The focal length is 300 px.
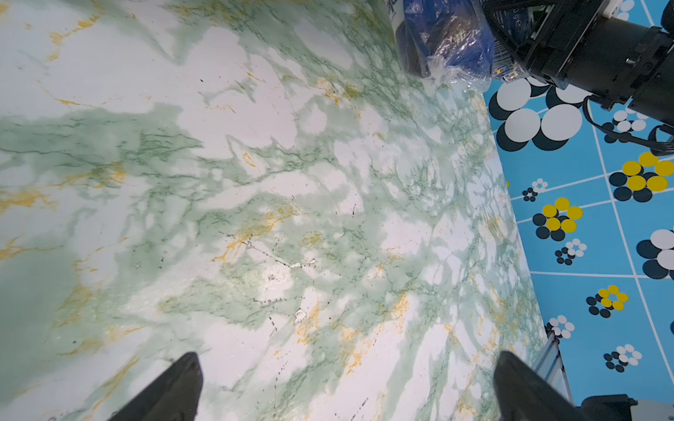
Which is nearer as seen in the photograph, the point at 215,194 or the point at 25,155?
the point at 25,155

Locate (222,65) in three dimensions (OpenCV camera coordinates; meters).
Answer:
(-0.090, -0.108, 0.234)

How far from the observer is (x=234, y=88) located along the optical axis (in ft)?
0.777

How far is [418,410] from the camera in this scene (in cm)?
31.1

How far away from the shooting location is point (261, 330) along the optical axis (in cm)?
21.3

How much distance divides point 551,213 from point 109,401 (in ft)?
2.684

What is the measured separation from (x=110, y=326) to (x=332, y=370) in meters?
0.158

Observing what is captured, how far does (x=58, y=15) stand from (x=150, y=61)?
45 mm

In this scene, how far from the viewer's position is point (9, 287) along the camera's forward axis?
0.136 m

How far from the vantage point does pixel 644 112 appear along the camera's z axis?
0.795 feet

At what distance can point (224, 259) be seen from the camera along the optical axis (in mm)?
205

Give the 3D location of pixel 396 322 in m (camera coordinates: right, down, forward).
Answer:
(0.063, 0.108, 0.318)

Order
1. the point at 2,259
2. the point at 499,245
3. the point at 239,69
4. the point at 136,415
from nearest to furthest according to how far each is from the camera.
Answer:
1. the point at 136,415
2. the point at 2,259
3. the point at 239,69
4. the point at 499,245

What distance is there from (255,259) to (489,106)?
79.0cm

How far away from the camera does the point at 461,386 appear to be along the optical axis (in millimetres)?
376

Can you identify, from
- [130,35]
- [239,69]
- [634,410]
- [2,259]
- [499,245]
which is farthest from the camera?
[499,245]

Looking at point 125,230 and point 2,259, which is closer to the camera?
point 2,259

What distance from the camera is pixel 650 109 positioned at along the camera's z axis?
235mm

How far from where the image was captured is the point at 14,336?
0.442 feet

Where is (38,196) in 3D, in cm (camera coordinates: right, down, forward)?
(-14.4, -0.6, 14.7)

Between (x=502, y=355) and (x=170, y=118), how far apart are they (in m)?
0.216

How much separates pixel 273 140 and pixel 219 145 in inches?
1.91

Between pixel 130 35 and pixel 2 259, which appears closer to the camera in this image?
pixel 2 259
